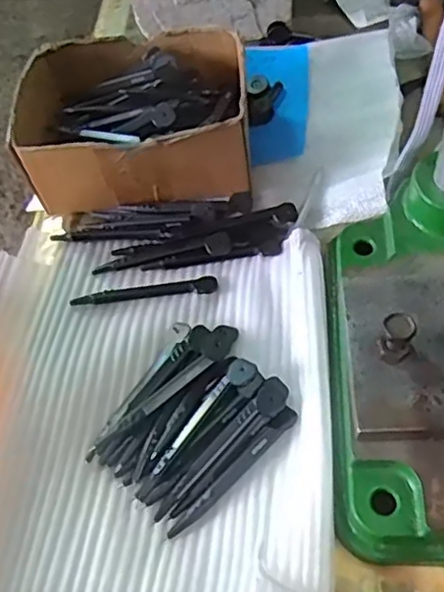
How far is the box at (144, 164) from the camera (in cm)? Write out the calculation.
Endpoints: (8, 123), (247, 121)
Physical span: about 18.0 cm
Apparent span = sqrt((247 - 8)^2 + (123 - 121)^2) = 239 px
Focal length: about 650 px
Distance from the camera = focal length * physical span / apparent span = 650 * 18.0 / 239 = 49.0 cm
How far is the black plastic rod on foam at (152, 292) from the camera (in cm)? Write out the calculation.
Endpoints: (71, 300), (218, 286)
Physical span: about 10.2 cm
Apparent span = sqrt((218 - 71)^2 + (300 - 286)^2) = 148 px
Distance from the camera = focal length * physical span / apparent span = 650 * 10.2 / 148 = 44.8 cm
